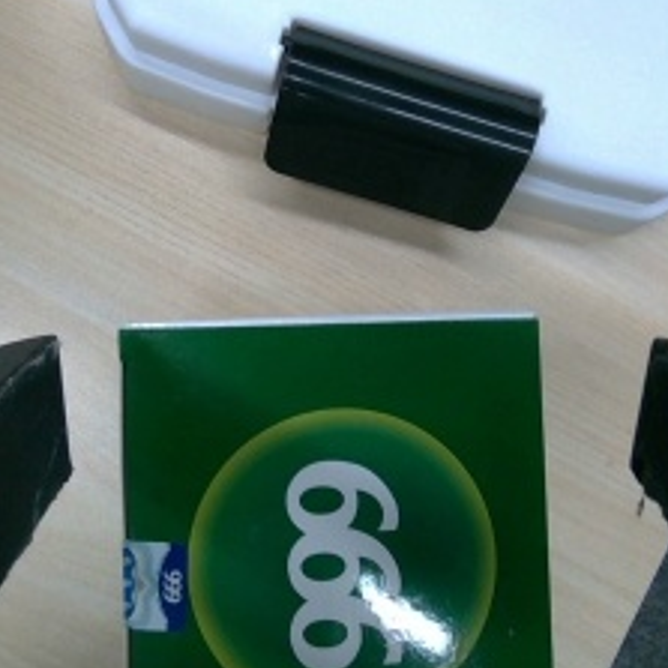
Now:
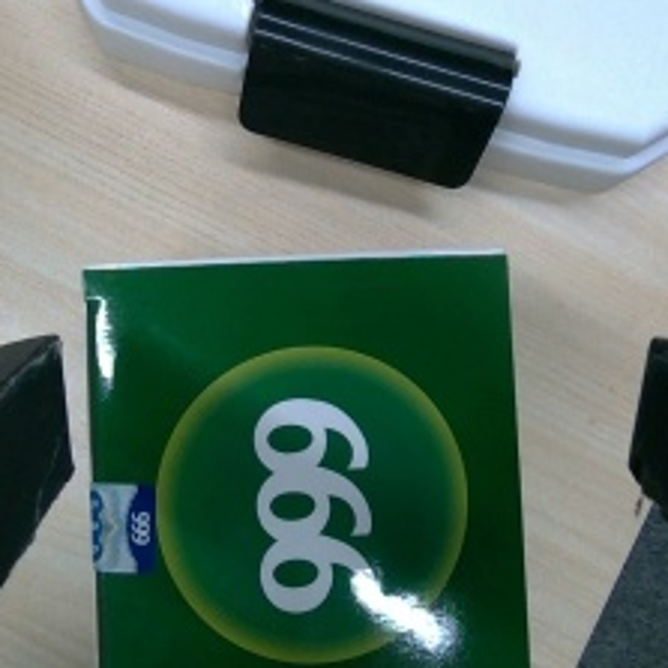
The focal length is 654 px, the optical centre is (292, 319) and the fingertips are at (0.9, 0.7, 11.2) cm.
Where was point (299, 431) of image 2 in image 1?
[331, 493]
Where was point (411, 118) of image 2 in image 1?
[438, 163]
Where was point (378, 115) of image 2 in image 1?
[405, 159]
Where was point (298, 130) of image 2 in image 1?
[323, 172]
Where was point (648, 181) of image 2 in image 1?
out of view
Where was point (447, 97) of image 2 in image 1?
[476, 145]
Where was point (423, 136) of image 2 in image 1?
[449, 180]
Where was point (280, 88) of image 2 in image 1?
[306, 131]
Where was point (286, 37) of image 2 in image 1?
[314, 82]
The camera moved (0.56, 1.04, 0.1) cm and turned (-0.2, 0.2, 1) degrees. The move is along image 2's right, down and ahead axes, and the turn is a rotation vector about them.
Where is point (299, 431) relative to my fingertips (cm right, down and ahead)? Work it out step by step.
In image 1: (331, 493)
Lens distortion: small
Corrected for the turn = (331, 493) rotated by (0.2, -0.2, -1) degrees = (332, 490)
Parallax in y = 490 - 431 = 59 px
Pixels from centre = 490 - 319 = 171 px
Depth = (focal length * move down - pixels from centre * move ahead) / parallax = (654 * 1.04 - 171 * 0.1) / 59 = (680.16 - 17.1) / 59 = 663.06 / 59 = 11.2 cm
Right of the camera = (x - centre x) * depth / focal length = (299 - 292) * 11.2 / 654 = 0.1 cm
Down from the camera = (y - centre y) * depth / focal length = (431 - 319) * 11.2 / 654 = 1.9 cm
From the fingertips = (right, down, depth) - fingertips = (0.1, 1.9, 11.2) - (0.9, 0.7, 11.2) = (-0.8, 1.2, 0.0) cm
Would the fingertips close on that exact spot? maybe
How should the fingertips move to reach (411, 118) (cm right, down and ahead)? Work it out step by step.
In image 1: (438, 163)
Lens distortion: small
Corrected for the turn = (438, 163) rotated by (0.2, -0.2, -1) degrees = (433, 158)
Parallax in y = 158 - 118 = 40 px
Pixels from centre = 158 - 319 = -161 px
Depth = (focal length * move down - pixels from centre * move ahead) / parallax = (654 * 1.04 - (-161) * 0.1) / 40 = (680.16 - (-16.1)) / 40 = 696.26 / 40 = 17.4 cm
Right of the camera = (x - centre x) * depth / focal length = (411 - 292) * 17.4 / 654 = 3.2 cm
Down from the camera = (y - centre y) * depth / focal length = (118 - 319) * 17.4 / 654 = -5.3 cm
From the fingertips = (right, down, depth) - fingertips = (3.2, -5.3, 17.4) - (0.9, 0.7, 11.2) = (2.3, -6.0, 6.2) cm
Would the fingertips close on that exact spot? no
